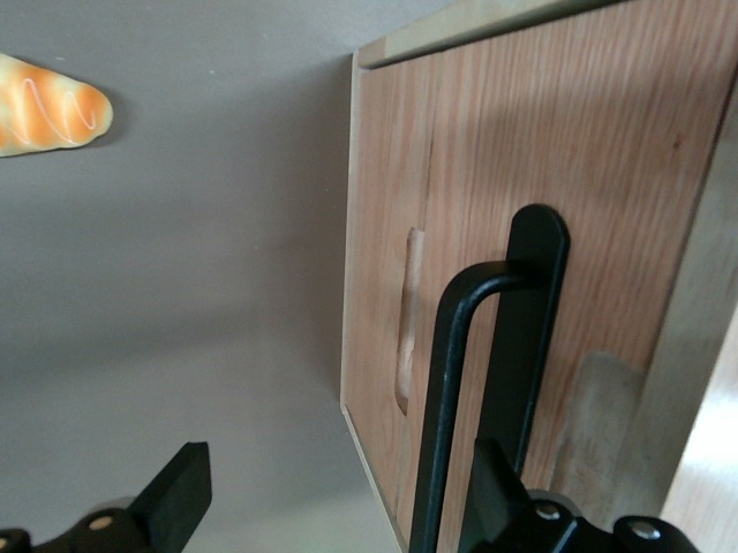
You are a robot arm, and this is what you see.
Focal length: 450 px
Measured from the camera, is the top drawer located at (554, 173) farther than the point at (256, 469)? no
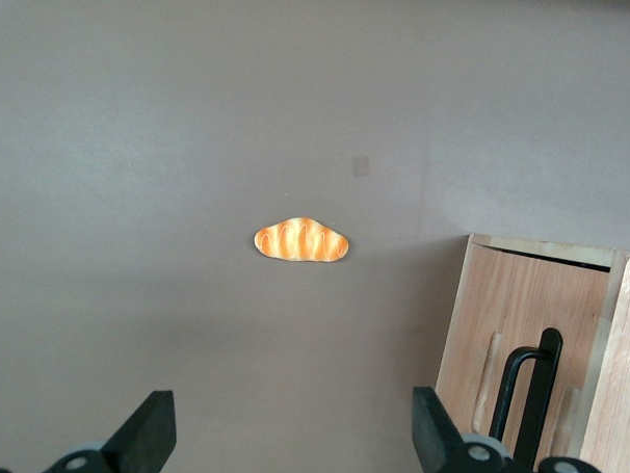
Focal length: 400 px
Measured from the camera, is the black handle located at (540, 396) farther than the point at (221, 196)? no
